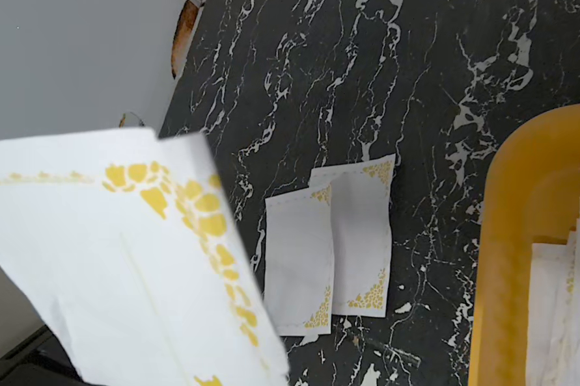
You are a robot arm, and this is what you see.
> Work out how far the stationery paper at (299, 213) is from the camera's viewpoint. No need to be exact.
About 47 centimeters from the camera.
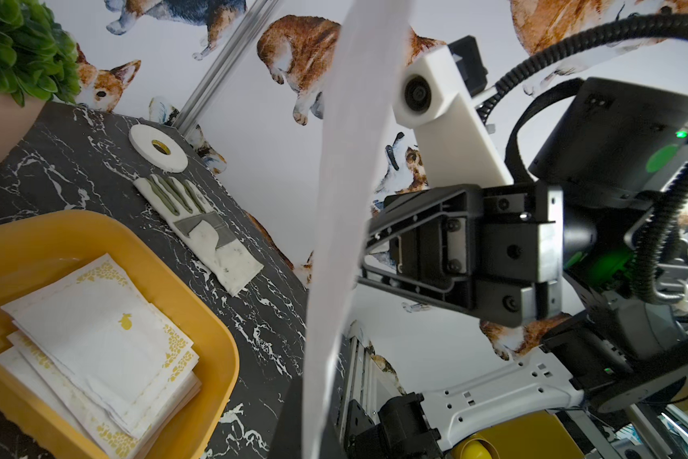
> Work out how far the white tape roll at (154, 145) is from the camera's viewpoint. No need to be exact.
About 57 centimeters from the camera.
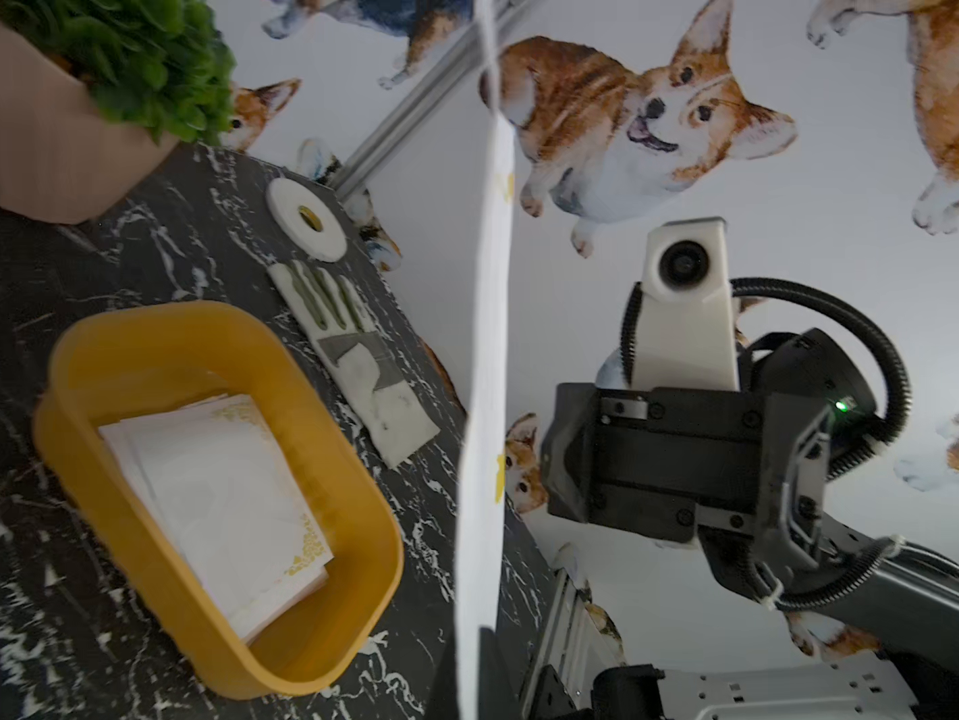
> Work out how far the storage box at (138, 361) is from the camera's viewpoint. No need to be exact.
About 30 centimeters from the camera.
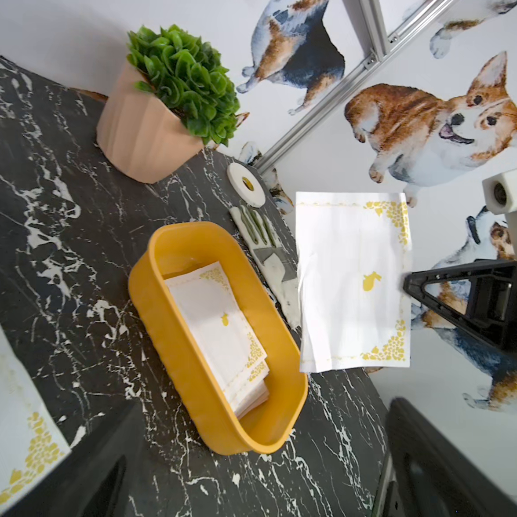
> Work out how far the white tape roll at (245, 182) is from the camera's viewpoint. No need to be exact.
About 72 centimeters from the camera.
